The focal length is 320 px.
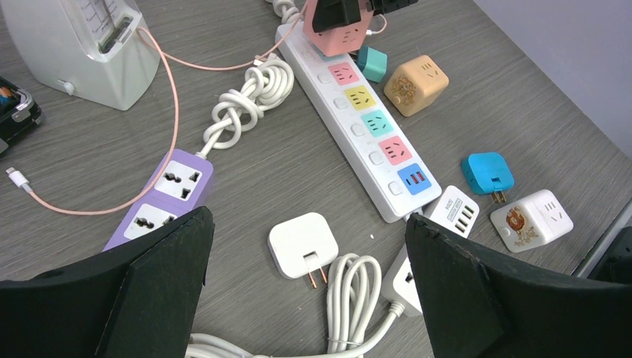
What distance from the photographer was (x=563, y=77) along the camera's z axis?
621 mm

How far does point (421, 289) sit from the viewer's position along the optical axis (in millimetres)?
127

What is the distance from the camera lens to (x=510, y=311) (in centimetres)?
7.0

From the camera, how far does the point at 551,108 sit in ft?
1.866

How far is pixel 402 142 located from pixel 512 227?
0.561 feet

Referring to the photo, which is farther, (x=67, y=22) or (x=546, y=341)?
(x=67, y=22)

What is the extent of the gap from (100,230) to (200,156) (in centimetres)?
11.6

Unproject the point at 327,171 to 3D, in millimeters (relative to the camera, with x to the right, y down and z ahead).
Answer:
(14, -9, 391)

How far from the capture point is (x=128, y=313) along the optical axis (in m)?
0.079

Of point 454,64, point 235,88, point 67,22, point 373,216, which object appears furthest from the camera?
point 454,64

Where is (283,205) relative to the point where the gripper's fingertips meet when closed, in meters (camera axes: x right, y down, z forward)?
(-0.033, 0.010, 0.209)

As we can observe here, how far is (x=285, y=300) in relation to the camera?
316 mm

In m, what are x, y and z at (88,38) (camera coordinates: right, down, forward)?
(-0.208, -0.129, 0.291)

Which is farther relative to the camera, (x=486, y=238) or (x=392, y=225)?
(x=486, y=238)

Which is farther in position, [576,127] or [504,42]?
[504,42]

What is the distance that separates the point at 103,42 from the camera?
30.7cm

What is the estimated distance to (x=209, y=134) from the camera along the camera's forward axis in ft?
1.130

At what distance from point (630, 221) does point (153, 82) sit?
0.715m

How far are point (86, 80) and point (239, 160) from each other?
0.172 meters

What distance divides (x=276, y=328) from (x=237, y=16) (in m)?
0.415

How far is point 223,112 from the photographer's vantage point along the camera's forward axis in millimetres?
368

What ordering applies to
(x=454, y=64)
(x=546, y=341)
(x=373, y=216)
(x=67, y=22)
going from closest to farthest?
1. (x=546, y=341)
2. (x=67, y=22)
3. (x=373, y=216)
4. (x=454, y=64)

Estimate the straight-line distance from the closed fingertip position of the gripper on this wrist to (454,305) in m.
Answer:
0.072

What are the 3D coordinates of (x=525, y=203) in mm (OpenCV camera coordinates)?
(249, 28, 379)

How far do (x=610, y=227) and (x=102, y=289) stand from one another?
0.643 metres

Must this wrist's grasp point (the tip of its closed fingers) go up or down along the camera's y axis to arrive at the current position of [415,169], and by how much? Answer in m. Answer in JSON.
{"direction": "up", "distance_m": 0.030}

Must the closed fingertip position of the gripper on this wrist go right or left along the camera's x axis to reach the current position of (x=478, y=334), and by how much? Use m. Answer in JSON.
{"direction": "right", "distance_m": 0.046}
